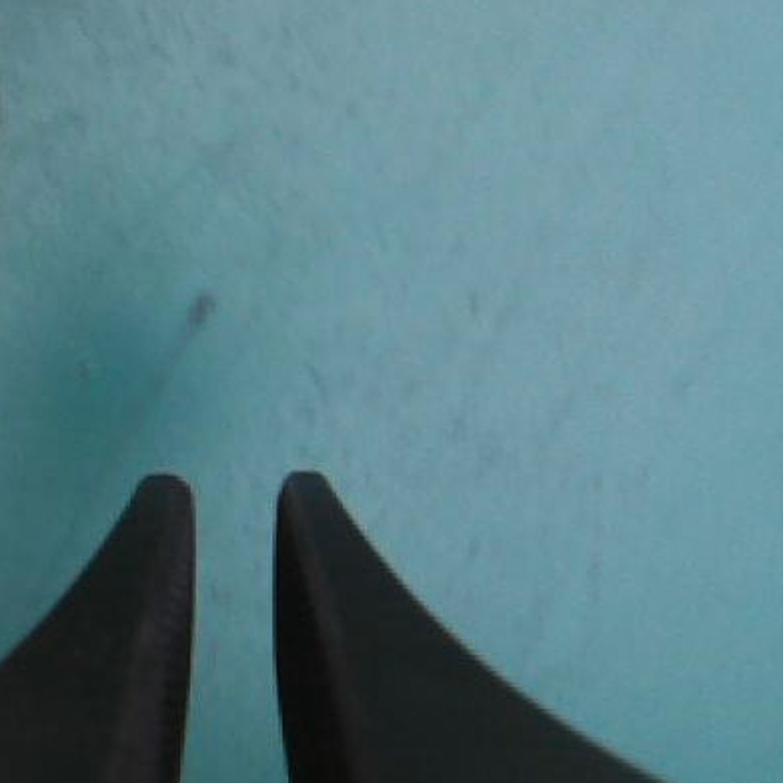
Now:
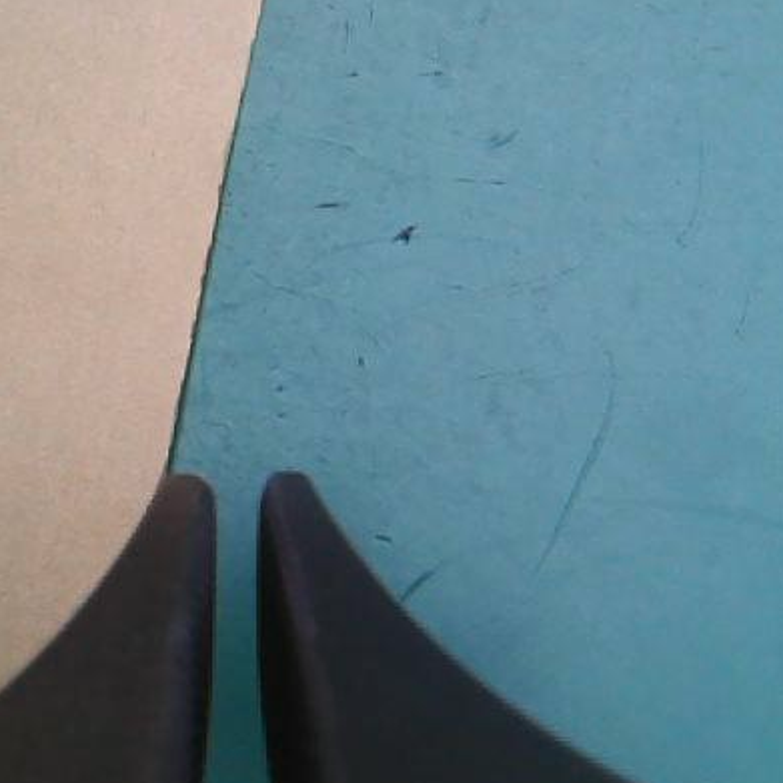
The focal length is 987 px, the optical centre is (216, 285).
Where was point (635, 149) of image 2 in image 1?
out of view
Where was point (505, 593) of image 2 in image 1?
out of view
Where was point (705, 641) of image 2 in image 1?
out of view
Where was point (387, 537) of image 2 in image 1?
out of view
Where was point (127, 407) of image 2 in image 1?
out of view
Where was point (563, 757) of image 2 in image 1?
on the gripper
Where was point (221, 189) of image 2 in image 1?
out of view
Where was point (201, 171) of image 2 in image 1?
out of view
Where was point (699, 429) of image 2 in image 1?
out of view
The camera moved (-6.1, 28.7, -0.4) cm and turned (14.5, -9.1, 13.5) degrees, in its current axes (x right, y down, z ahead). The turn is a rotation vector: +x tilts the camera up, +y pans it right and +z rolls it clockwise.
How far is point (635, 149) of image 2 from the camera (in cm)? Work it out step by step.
Match in image 1: out of view, so can't triangulate
Depth by eye ≈ 23.5 cm
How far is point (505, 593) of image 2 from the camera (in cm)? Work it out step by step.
Match in image 1: out of view, so can't triangulate
Depth by eye ≈ 21.1 cm
